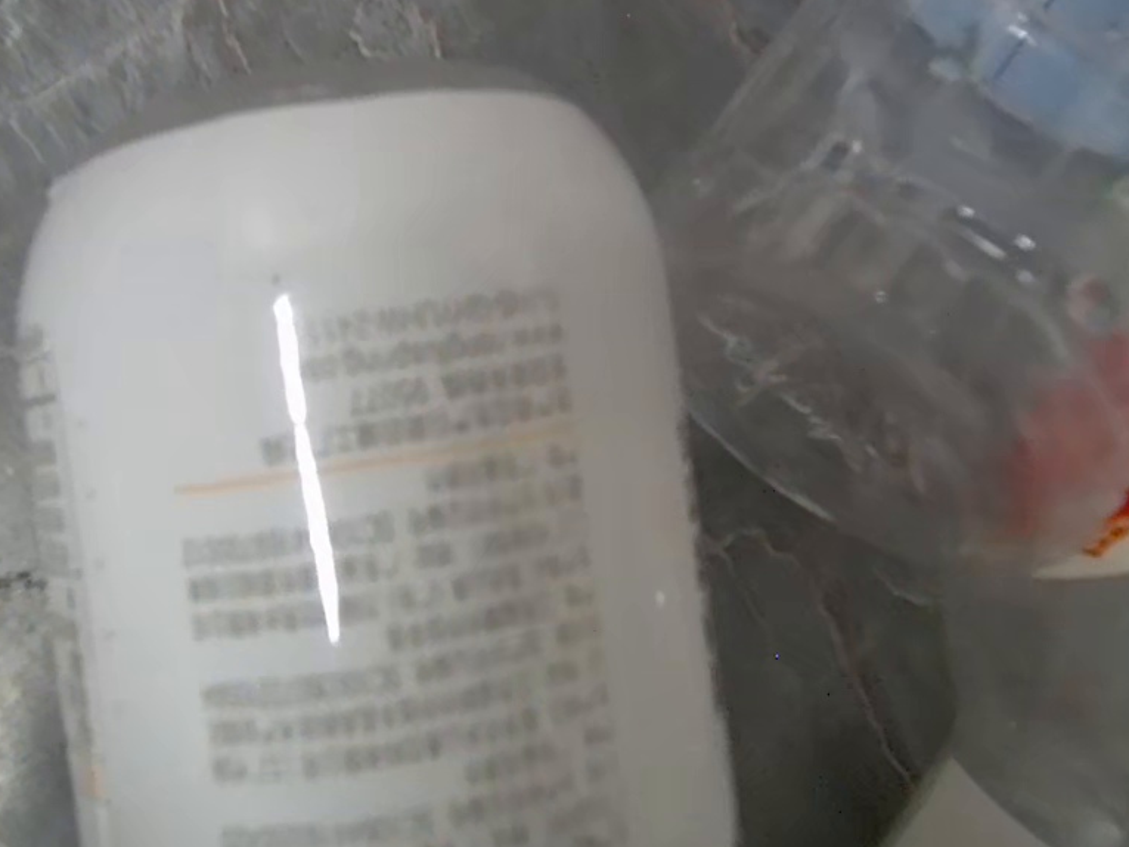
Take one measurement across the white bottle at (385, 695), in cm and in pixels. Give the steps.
Physical span ≈ 5.6 cm
Edges: (68, 736), (709, 655)
Span in the image = √((709 − 68)² + (736 − 655)²) = 646 px
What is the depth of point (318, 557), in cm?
7.5
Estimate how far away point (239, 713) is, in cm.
7.6
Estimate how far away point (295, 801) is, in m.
0.075
